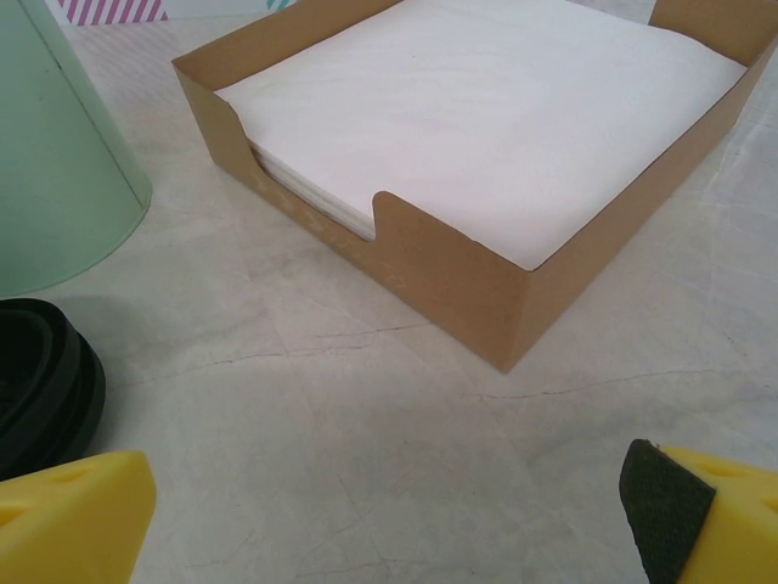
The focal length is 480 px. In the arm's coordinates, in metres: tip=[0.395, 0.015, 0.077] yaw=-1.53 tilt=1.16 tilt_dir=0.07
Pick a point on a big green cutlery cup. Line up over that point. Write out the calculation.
Big green cutlery cup: pixel (61, 158)
Where the gripper would land: (405, 550)
Error right in the picture ≈ -0.136 m
Error up in the picture ≈ 0.139 m
Picture right, in the arm's axes = (cos(yaw), sin(yaw)) = (cos(-1.53), sin(-1.53)) = (0.041, -0.999)
Picture up, in the arm's axes = (-sin(yaw), cos(yaw)) = (0.999, 0.041)
Move = error right * picture right + error up * picture up = -0.136 * (0.041, -0.999) + 0.139 * (0.999, 0.041) = (0.133, 0.142) m
Goal = tip + move = (0.395, 0.015) + (0.133, 0.142) = (0.528, 0.157) m
Length of the move = sqrt(0.133^2 + 0.142^2) = 0.195 m
Lined up already (within 0.02 m)? 0.195 >= 0.02, so no
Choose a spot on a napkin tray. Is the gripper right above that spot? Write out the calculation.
Napkin tray: pixel (486, 280)
Where the gripper would land: (405, 550)
Error right in the picture ≈ 0.030 m
Error up in the picture ≈ 0.066 m
Picture right, in the arm's axes = (cos(yaw), sin(yaw)) = (cos(-1.53), sin(-1.53)) = (0.041, -0.999)
Picture up, in the arm's axes = (-sin(yaw), cos(yaw)) = (0.999, 0.041)
Move = error right * picture right + error up * picture up = 0.030 * (0.041, -0.999) + 0.066 * (0.999, 0.041) = (0.067, -0.027) m
Goal = tip + move = (0.395, 0.015) + (0.067, -0.027) = (0.462, -0.012) m
Length of the move = sqrt(0.067^2 + (-0.027)^2) = 0.072 m
Lined up (within 0.02 m)? 0.072 >= 0.02, so no
